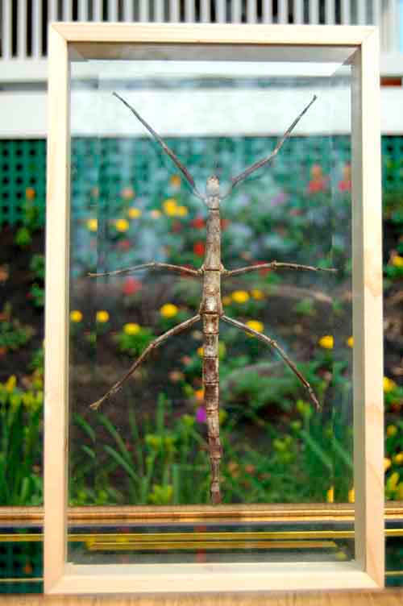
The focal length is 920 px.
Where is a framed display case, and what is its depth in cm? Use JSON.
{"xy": [270, 277], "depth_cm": 55.4}
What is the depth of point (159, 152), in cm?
55.1
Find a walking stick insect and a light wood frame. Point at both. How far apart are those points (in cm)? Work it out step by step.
Walking stick insect: at (212, 296), depth ≈ 55.4 cm
Light wood frame: at (363, 325), depth ≈ 53.2 cm
Gap across the image ≈ 8.8 cm
Depth gap = 55.4 - 53.2 = 2.2 cm
Distance = √(gap across the image² + depth gap²) = √(8.8² + 2.2²) = 9.1 cm
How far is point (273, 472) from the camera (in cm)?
55.1
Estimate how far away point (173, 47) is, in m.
0.533
